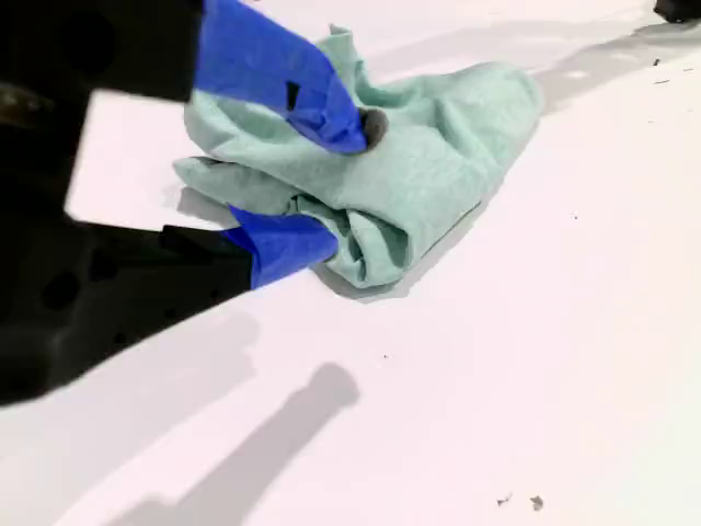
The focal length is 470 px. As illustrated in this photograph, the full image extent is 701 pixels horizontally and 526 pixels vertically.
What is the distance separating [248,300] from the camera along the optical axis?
18.4 centimetres

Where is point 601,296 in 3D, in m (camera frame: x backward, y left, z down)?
(-0.167, -0.079, 0.016)

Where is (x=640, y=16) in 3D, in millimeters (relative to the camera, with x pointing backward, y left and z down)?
(-442, -241, -238)

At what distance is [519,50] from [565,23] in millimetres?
90

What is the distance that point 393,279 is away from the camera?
177 millimetres

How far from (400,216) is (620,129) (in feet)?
0.558

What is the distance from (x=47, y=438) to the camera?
145 mm

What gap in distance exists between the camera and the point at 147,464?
135 millimetres

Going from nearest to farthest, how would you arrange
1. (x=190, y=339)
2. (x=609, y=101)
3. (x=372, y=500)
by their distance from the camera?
1. (x=372, y=500)
2. (x=190, y=339)
3. (x=609, y=101)

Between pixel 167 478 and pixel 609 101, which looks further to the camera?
pixel 609 101

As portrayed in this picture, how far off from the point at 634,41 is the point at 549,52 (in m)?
0.067

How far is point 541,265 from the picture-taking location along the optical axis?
18.3cm

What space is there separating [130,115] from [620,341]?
36.2cm

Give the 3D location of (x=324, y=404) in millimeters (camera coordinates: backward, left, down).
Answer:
(-143, 15, 50)

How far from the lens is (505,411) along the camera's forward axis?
13.5 centimetres

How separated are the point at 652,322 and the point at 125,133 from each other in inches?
13.33

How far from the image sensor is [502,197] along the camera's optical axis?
8.83 inches

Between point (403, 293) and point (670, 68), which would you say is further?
point (670, 68)

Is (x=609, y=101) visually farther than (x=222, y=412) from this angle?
Yes

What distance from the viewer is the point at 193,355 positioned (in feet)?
0.541

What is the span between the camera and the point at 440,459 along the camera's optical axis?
12.6 centimetres

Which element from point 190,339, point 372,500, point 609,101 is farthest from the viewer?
point 609,101
